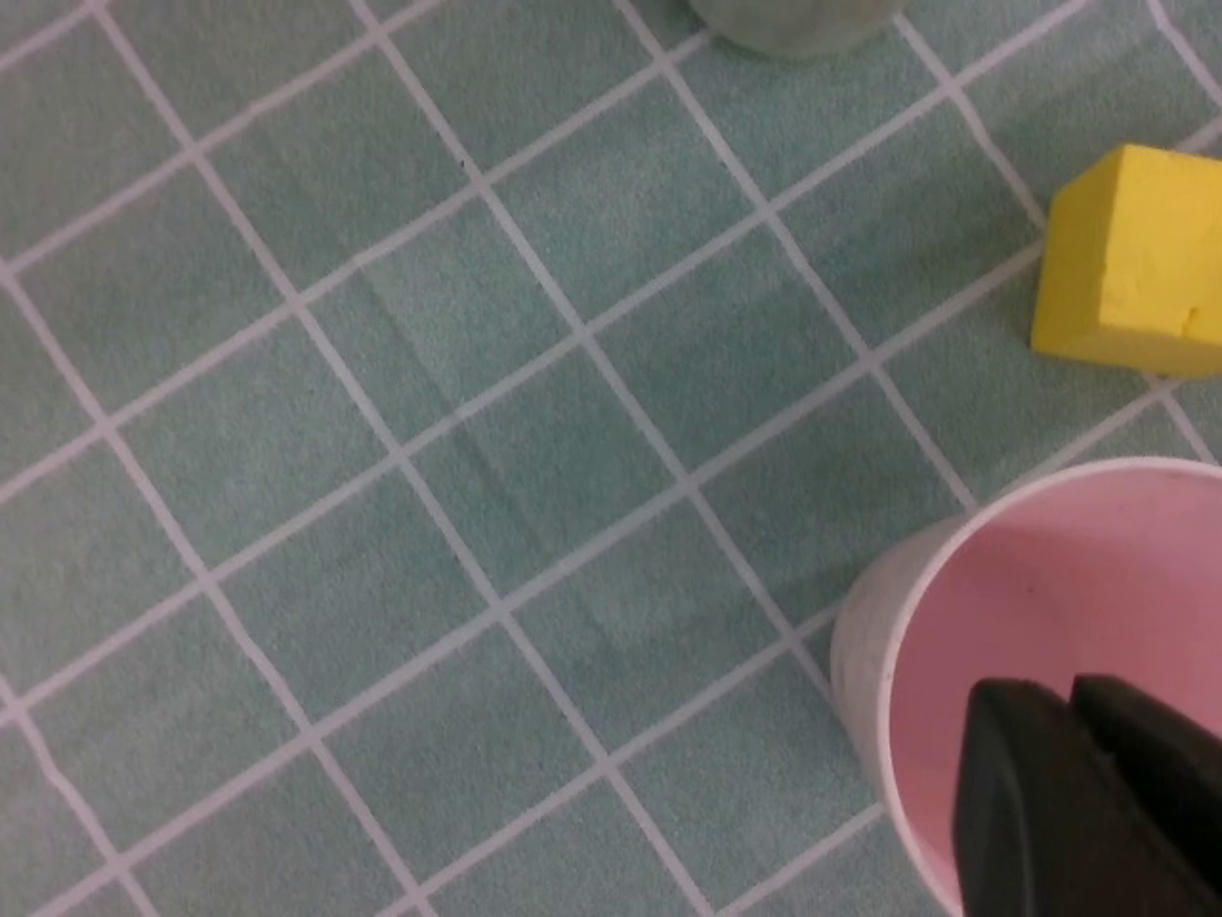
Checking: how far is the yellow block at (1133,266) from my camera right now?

8.9 inches

